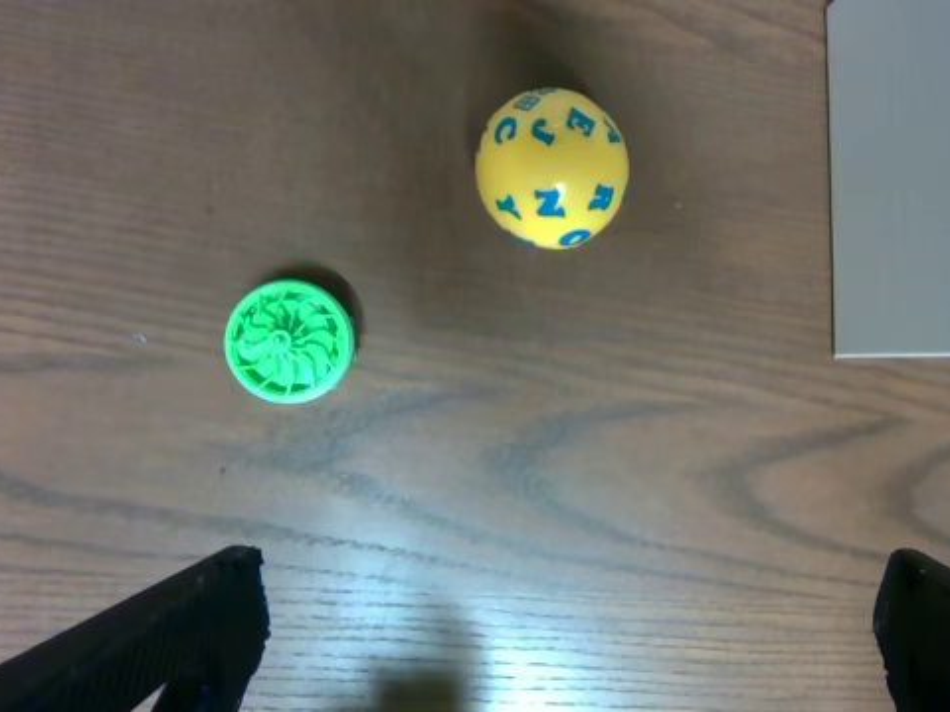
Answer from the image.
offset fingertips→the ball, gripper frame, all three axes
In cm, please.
left: 0.4, up: 3.2, forward: 18.4
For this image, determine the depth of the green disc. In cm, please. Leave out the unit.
26.6
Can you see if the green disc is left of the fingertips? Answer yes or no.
yes
